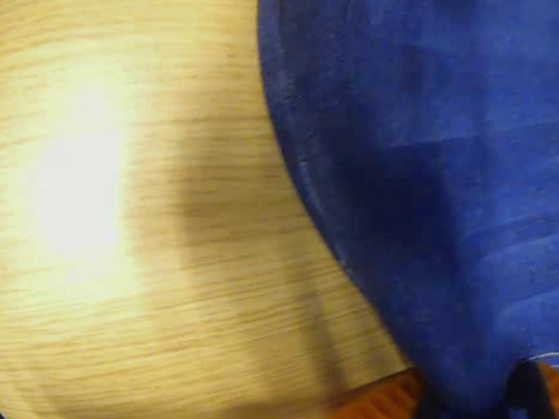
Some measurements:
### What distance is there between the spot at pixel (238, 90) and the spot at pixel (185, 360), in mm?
81 mm or so.

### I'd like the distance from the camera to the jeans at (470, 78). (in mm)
100 mm.

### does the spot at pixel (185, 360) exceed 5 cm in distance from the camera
Yep

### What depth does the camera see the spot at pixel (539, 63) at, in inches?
About 4.3 in from the camera.

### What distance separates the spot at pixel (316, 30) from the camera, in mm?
89 mm, roughly.

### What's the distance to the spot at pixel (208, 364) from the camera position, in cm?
Close to 10.1 cm.

